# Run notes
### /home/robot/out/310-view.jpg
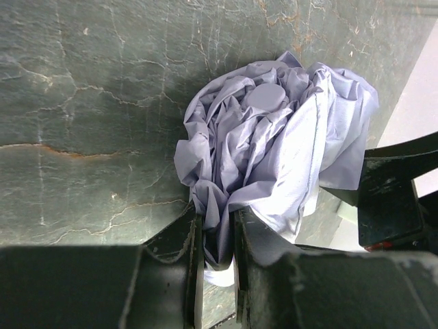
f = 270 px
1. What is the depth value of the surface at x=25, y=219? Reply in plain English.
Somewhere near 0.106 metres.
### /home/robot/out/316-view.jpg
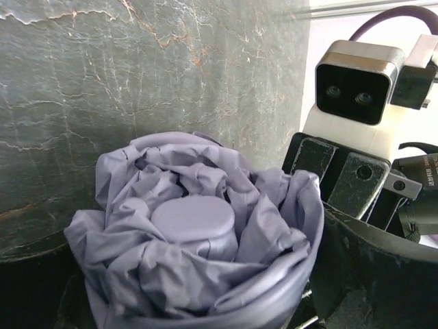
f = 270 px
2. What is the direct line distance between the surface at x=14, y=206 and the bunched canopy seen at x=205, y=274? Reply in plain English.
Close to 0.089 metres.
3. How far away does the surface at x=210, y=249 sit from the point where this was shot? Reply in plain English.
Looks like 0.082 metres.
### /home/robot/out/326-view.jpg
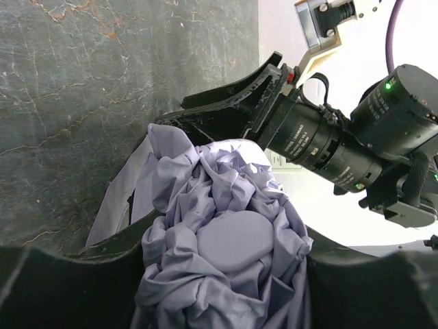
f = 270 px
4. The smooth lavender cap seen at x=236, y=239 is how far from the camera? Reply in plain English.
It's 0.088 metres away.
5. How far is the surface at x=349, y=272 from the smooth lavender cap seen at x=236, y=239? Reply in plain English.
I get 0.046 metres.
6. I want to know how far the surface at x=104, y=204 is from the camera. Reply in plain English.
0.200 metres from the camera.
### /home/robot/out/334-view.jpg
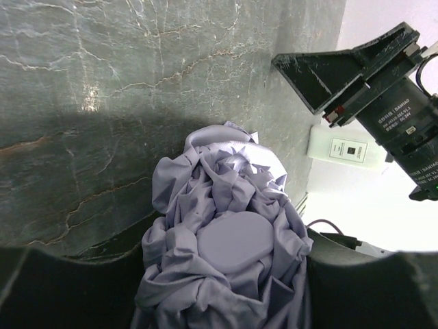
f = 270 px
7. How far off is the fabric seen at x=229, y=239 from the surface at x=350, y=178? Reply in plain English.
About 0.779 metres apart.
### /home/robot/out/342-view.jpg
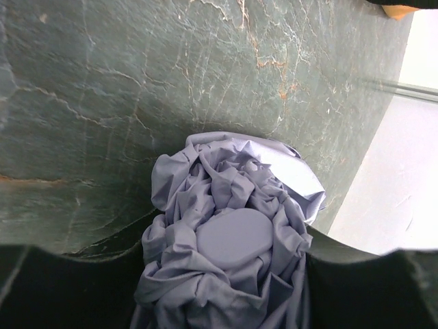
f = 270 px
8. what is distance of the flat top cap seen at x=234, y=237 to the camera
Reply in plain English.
The depth is 0.088 metres.
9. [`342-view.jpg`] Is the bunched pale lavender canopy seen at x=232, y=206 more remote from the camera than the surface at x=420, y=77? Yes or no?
no
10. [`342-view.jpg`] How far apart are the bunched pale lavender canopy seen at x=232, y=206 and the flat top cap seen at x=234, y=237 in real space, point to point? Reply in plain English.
0.014 metres or so.
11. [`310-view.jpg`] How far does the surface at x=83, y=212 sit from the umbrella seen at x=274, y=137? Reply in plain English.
My estimate is 0.096 metres.
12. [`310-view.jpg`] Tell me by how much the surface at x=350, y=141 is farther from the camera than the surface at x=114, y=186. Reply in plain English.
Roughly 0.044 metres farther from the camera.
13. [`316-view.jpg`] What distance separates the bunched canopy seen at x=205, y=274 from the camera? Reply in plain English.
0.073 metres from the camera.
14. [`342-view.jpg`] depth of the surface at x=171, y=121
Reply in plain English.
It's 0.128 metres away.
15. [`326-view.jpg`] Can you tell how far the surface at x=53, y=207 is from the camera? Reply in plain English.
It's 0.161 metres away.
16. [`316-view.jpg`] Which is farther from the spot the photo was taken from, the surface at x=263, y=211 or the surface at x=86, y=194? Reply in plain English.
the surface at x=86, y=194
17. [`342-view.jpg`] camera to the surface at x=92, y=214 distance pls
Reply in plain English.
Depth: 0.112 metres.
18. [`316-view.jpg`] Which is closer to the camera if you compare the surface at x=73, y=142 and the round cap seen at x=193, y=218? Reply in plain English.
the round cap seen at x=193, y=218
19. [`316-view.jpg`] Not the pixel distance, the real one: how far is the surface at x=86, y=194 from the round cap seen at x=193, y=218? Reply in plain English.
It comes to 0.081 metres.
